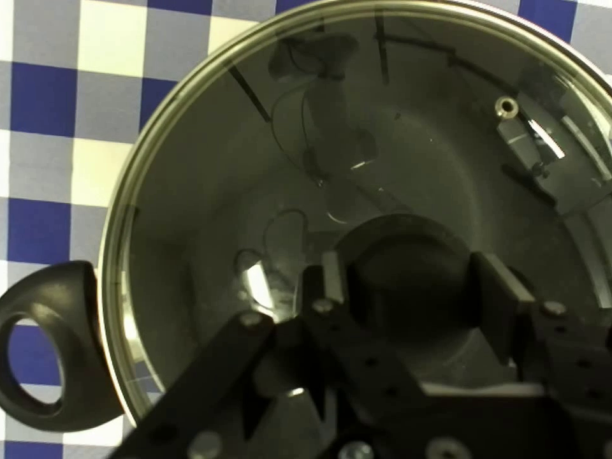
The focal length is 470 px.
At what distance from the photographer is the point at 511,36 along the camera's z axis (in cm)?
19.0

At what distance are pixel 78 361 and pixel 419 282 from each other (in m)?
0.170

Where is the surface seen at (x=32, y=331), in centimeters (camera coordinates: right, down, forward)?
(-19.1, 7.1, 33.3)

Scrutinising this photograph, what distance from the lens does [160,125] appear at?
198 mm

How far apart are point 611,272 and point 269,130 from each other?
159 mm

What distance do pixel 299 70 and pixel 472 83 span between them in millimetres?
74

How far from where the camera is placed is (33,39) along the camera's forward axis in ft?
0.989

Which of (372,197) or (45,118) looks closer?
(372,197)

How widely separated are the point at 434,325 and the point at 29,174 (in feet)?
0.940

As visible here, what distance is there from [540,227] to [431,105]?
0.232 feet

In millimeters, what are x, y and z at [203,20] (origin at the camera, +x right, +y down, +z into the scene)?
(-66, -135, 304)

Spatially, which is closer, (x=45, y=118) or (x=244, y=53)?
(x=244, y=53)

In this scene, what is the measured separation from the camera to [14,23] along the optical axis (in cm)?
30.0

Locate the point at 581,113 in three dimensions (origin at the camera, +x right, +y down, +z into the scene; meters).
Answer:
(0.115, -0.049, 0.193)

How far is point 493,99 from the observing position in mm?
197

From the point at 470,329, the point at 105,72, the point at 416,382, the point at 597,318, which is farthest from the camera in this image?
the point at 105,72

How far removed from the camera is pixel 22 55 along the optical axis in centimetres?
30.3

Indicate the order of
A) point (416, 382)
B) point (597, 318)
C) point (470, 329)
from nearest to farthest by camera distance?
point (416, 382) → point (470, 329) → point (597, 318)

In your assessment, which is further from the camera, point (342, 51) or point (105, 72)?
point (105, 72)

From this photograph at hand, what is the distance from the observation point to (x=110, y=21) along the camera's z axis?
30.1 cm

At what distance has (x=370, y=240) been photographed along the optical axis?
6.35 inches

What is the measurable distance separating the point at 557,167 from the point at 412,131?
0.207 feet

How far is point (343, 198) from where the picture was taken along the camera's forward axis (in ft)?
0.683
